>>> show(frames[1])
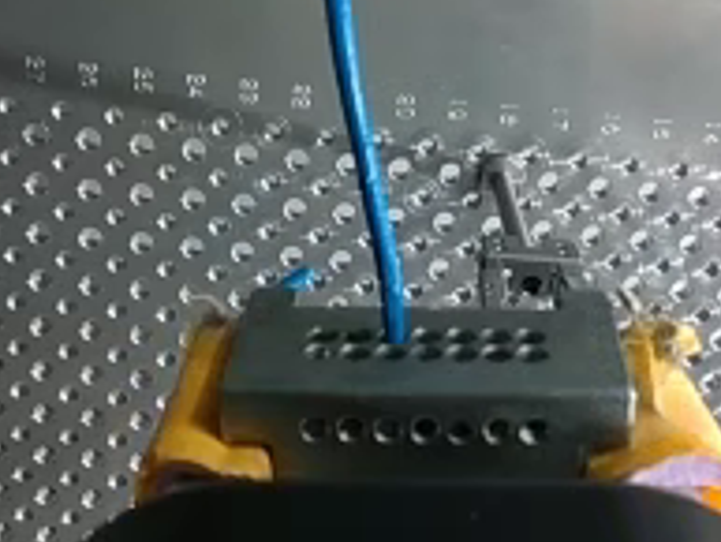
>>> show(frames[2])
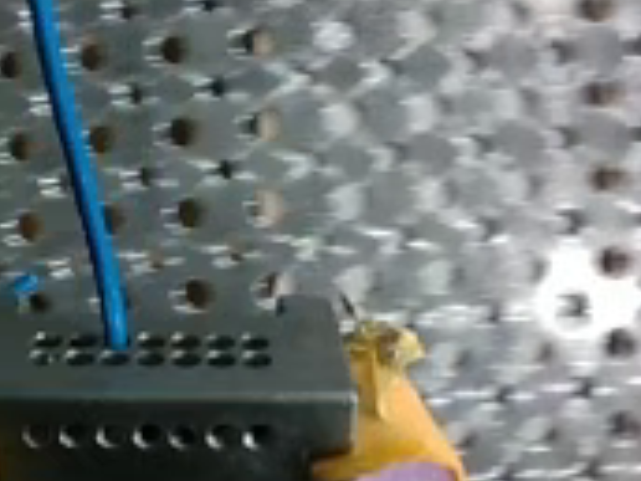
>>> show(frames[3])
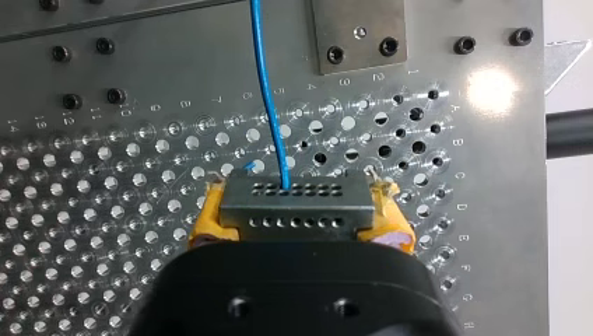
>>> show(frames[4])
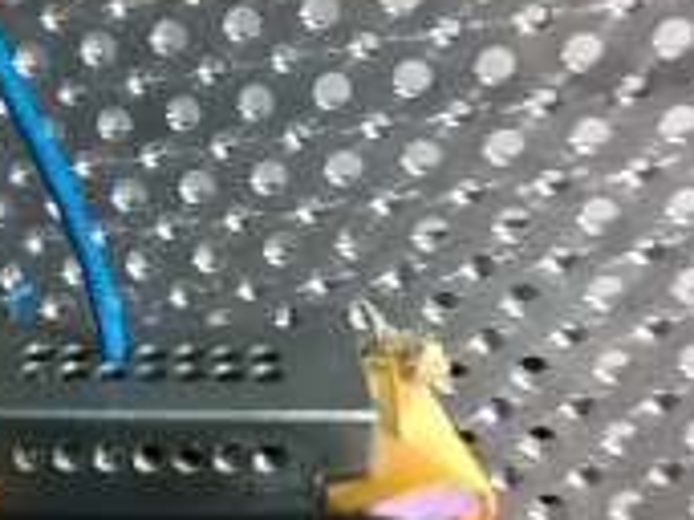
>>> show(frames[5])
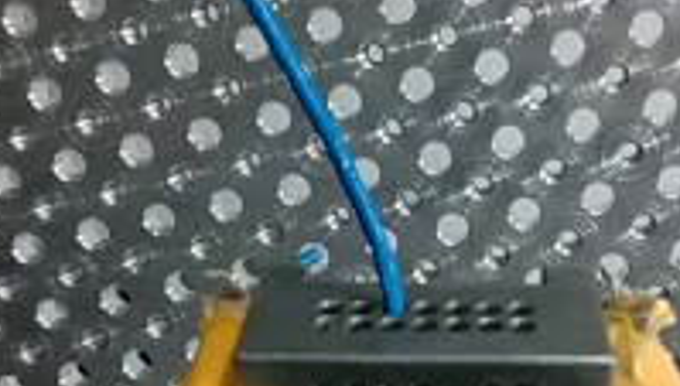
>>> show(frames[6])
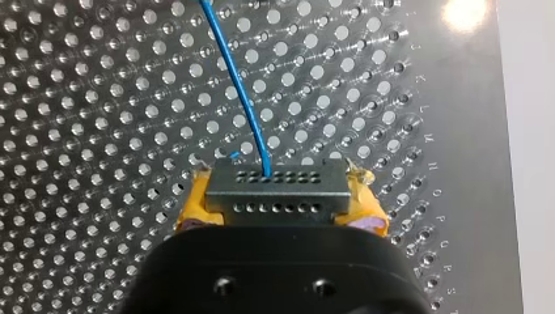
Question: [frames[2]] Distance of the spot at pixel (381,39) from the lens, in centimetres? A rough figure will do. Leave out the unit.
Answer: 29

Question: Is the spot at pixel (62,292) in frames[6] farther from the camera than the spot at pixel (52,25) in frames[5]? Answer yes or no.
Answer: yes

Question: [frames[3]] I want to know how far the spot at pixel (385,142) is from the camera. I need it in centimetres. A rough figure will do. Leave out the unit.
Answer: 26

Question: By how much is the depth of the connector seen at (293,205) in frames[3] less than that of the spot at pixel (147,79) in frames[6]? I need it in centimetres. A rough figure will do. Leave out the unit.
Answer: 16

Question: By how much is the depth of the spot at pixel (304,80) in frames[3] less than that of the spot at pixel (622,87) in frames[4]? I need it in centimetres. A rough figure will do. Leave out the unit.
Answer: 5

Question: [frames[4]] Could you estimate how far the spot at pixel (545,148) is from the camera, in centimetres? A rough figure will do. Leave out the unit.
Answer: 31

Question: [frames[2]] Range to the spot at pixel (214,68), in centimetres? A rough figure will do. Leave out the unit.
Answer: 28

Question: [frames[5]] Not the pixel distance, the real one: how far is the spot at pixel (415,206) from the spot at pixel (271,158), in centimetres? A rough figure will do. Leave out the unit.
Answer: 4

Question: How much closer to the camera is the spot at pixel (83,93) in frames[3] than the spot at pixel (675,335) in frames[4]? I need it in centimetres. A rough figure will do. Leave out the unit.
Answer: 5

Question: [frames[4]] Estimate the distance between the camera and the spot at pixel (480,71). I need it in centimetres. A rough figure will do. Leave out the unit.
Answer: 31

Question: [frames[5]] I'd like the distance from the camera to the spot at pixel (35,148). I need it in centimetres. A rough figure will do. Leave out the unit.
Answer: 30

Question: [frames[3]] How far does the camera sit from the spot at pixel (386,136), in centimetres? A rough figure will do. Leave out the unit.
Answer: 26

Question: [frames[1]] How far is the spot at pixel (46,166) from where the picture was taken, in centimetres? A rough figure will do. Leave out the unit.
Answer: 47

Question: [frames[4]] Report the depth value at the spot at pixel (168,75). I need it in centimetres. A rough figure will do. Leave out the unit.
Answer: 32

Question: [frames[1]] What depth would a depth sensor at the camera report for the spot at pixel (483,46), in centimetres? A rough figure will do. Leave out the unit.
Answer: 44

